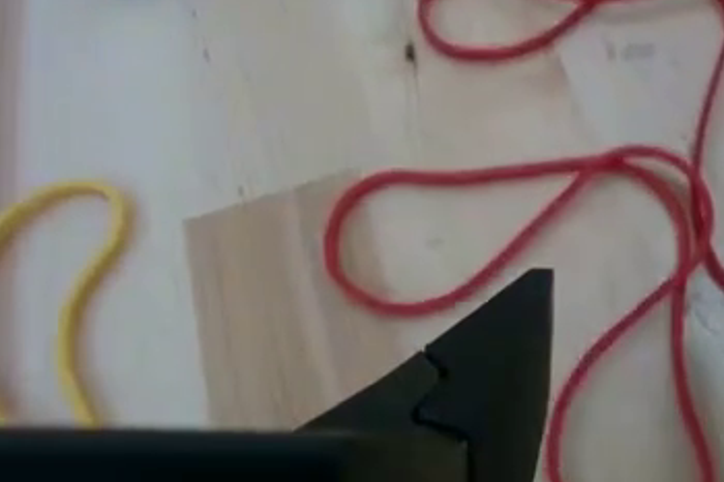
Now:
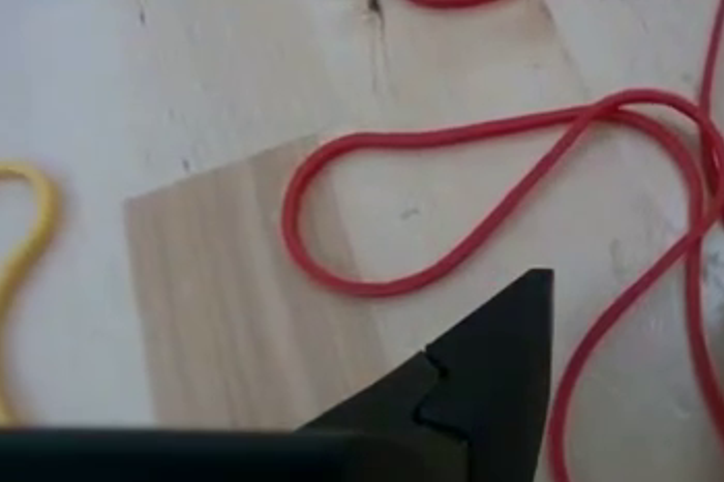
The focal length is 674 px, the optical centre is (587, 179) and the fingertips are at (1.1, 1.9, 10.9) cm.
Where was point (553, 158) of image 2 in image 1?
[562, 201]
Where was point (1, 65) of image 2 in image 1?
[82, 92]
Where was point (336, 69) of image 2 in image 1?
[374, 111]
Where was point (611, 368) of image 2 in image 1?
[603, 390]
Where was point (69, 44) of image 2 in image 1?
[141, 76]
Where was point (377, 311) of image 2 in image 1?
[403, 328]
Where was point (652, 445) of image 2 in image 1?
[637, 459]
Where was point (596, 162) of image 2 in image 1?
[599, 207]
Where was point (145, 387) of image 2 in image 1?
[201, 389]
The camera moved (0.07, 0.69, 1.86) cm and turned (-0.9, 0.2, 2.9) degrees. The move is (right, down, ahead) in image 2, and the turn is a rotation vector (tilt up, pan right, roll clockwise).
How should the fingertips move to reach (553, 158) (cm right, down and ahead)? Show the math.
In image 1: (562, 201)
Lens distortion: small
Without the rotation = (562, 201) rotated by (0.9, -0.2, -2.9) degrees = (561, 192)
Disparity in y = 192 - 158 = 34 px
Pixels from centre = 192 - 179 = 13 px
Depth = (focal length × move down - pixels from centre × move ahead) / disparity = (674 × 0.69 - 13 × 1.86) / 34 = (465.06 - 24.18) / 34 = 440.88 / 34 = 13.0 cm
Right of the camera = (x - centre x) × depth / focal length = (553 - 587) × 13.0 / 674 = -0.7 cm
Down from the camera = (y - centre y) × depth / focal length = (158 - 179) × 13.0 / 674 = -0.4 cm
Offset = (right, down, depth) - fingertips = (-0.7, -0.4, 13.0) - (1.1, 1.9, 10.9) = (-1.8, -2.3, 2.1) cm
If I closed now, would that point be between the fingertips? no
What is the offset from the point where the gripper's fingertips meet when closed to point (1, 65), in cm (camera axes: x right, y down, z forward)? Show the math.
In image 1: (82, 92)
Lens distortion: small
Without the rotation = (82, 92) rotated by (0.9, -0.2, -2.9) degrees = (73, 107)
Disparity in x = 73 - 1 = 72 px
Pixels from centre = 73 - 587 = -514 px
Depth = (focal length × move right - pixels from centre × move ahead) / disparity = (674 × 0.07 - (-514) × 1.86) / 72 = (47.18 - (-956.04)) / 72 = 1003.22 / 72 = 13.9 cm
Right of the camera = (x - centre x) × depth / focal length = (1 - 587) × 13.9 / 674 = -12.1 cm
Down from the camera = (y - centre y) × depth / focal length = (65 - 179) × 13.9 / 674 = -2.4 cm
Offset = (right, down, depth) - fingertips = (-12.1, -2.4, 13.9) - (1.1, 1.9, 10.9) = (-13.2, -4.3, 3.0) cm
If I closed now, would that point be between the fingertips? no
